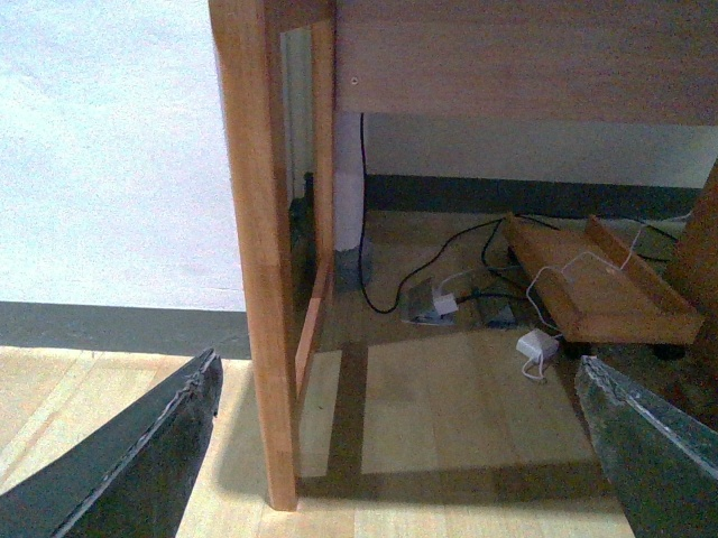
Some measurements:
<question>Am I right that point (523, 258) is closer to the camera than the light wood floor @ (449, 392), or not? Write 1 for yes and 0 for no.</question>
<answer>0</answer>
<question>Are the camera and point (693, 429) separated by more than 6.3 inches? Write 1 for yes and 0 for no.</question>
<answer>0</answer>
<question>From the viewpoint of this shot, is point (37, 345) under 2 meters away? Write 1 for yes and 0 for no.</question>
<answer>1</answer>
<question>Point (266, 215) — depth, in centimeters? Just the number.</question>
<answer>36.8</answer>
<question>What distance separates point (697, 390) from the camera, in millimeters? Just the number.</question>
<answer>801</answer>
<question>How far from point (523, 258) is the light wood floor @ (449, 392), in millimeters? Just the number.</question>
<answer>347</answer>
